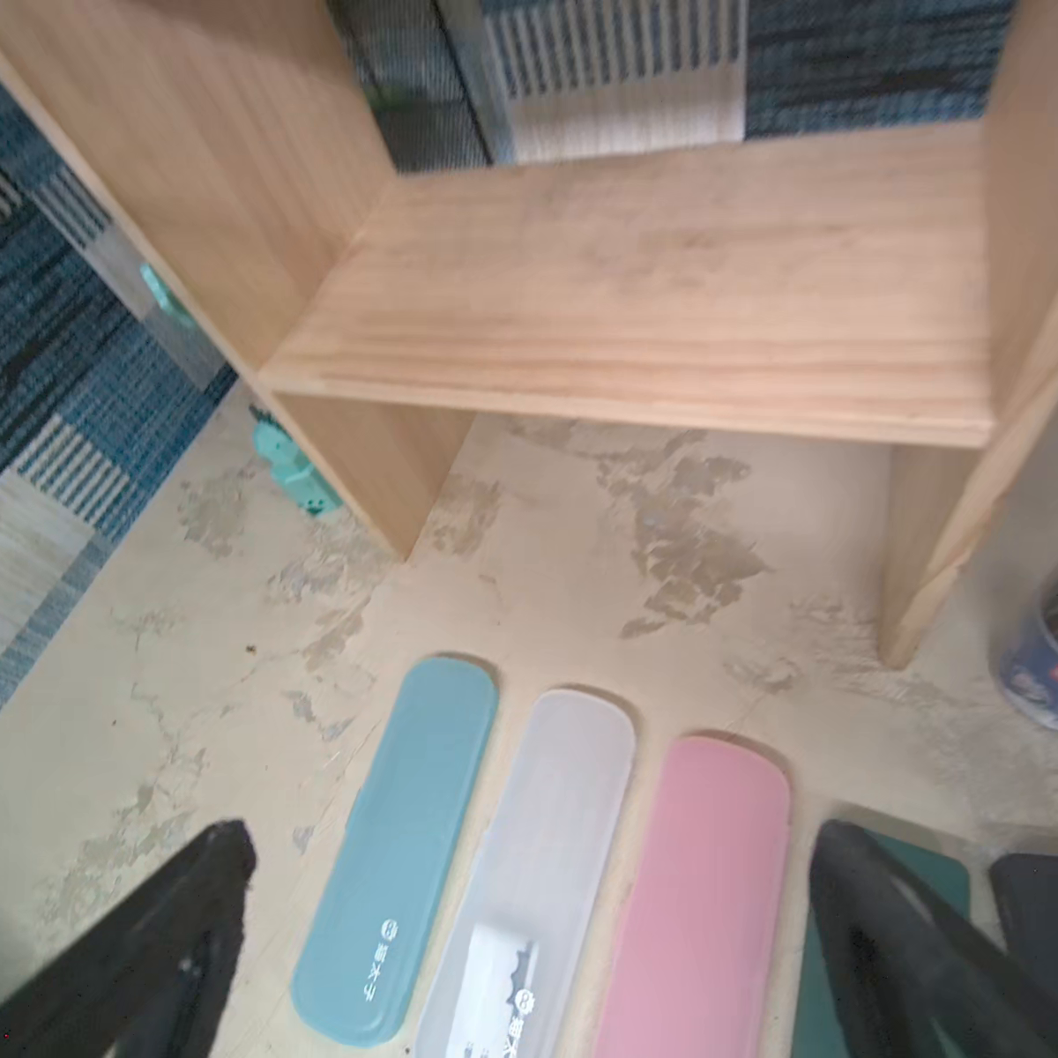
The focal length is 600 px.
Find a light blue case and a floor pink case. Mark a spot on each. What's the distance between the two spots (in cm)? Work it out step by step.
Light blue case: pixel (354, 975), depth ≈ 36.8 cm
Floor pink case: pixel (695, 945), depth ≈ 33.2 cm
Offset across the image ≈ 20.5 cm
Depth offset = 36.8 − 33.2 = 3.6 cm
Straight-line distance = √(offset across the image² + depth offset²) = √(20.5² + 3.6²) = 20.8 cm
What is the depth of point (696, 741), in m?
0.38
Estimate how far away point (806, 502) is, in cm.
46.6
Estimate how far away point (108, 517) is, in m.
0.70
